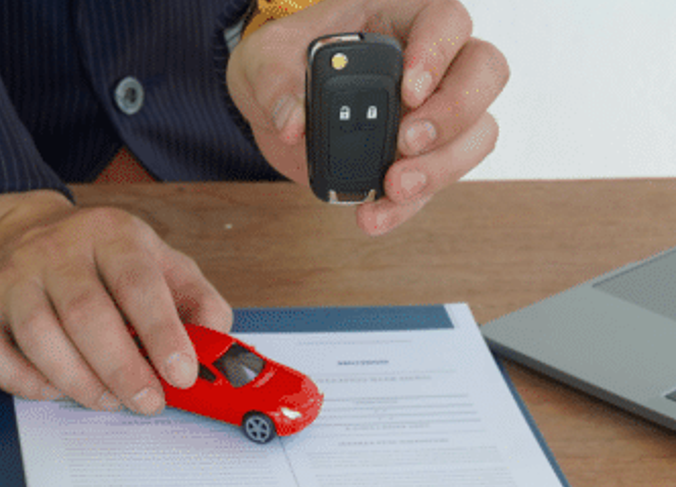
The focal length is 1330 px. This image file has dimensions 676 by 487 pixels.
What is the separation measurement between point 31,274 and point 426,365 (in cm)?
24

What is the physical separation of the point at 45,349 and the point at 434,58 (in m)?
0.27

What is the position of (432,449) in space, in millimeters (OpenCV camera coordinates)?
(50, 109, 716)

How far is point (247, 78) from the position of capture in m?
0.89

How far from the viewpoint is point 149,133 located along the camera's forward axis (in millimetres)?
1195

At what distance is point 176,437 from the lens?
70cm

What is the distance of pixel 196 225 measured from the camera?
951mm

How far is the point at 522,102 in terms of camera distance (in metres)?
2.39

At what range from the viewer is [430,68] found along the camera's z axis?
77cm

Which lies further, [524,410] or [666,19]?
[666,19]

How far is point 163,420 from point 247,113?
28 centimetres

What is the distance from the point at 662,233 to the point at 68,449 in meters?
0.51

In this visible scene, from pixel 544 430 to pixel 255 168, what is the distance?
0.58m

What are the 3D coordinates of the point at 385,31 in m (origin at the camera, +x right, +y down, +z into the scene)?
(0.03, -0.13, 0.84)

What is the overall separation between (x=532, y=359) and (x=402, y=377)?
0.28 ft

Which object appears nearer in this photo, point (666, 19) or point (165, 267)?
point (165, 267)

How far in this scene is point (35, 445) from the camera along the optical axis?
684 mm

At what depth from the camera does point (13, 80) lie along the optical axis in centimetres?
122

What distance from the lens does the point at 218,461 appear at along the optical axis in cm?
68

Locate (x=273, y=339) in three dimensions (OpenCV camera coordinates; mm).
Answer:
(-39, 58, 808)
